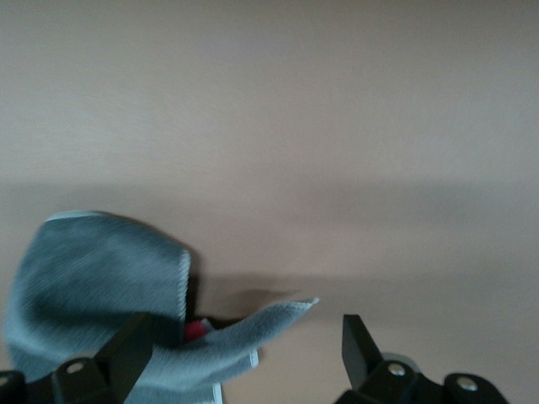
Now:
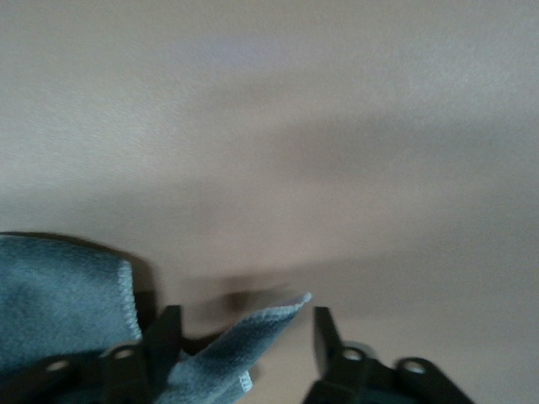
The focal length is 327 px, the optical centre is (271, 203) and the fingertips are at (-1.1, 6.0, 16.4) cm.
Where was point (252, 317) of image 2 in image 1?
[275, 306]
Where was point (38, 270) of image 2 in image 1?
[125, 245]
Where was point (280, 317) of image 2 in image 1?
[296, 310]
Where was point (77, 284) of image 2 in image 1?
[150, 260]
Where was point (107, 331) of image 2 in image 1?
[161, 299]
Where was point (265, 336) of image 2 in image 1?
[281, 324]
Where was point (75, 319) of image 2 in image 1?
[141, 285]
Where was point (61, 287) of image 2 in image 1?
[138, 260]
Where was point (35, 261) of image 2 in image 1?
[125, 238]
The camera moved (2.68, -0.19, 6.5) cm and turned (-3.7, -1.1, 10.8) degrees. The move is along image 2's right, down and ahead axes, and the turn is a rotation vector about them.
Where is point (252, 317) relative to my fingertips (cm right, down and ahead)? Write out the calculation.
Same point in image 1: (275, 306)
Lens distortion: small
With the camera's turn undone = (275, 306) rotated by (3.7, 1.1, -10.8) degrees = (298, 280)
Parallax in x = 298 - 252 = 46 px
Pixels from centre = 298 - 271 = 27 px
Depth = (focal length · move right - pixels from centre · move ahead) / parallax = (327 · 2.68 - 27 · 6.5) / 46 = (876.36 - 175.5) / 46 = 700.86 / 46 = 15.2 cm
Right of the camera = (x - centre x) · depth / focal length = (252 - 271) · 15.2 / 327 = -0.9 cm
Down from the camera = (y - centre y) · depth / focal length = (317 - 203) · 15.2 / 327 = 5.3 cm
Offset = (right, down, depth) - fingertips = (-0.9, 5.3, 15.2) - (-1.1, 6.0, 16.4) = (0.2, -0.7, -1.2) cm
Between the fingers? yes
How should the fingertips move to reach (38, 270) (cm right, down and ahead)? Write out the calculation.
Same point in image 1: (125, 245)
Lens distortion: small
With the camera's turn undone = (125, 245) rotated by (3.7, 1.1, -10.8) degrees = (142, 249)
Parallax in x = 142 - 38 = 104 px
Pixels from centre = 142 - 271 = -129 px
Depth = (focal length · move right - pixels from centre · move ahead) / parallax = (327 · 2.68 - (-129) · 6.5) / 104 = (876.36 - (-838.5)) / 104 = 1714.86 / 104 = 16.5 cm
Right of the camera ≈ -12.0 cm
Down from the camera ≈ 3.4 cm
Offset = (right, down, depth) - fingertips = (-12.0, 3.4, 16.5) - (-1.1, 6.0, 16.4) = (-10.9, -2.6, 0.1) cm
Between the fingers? no
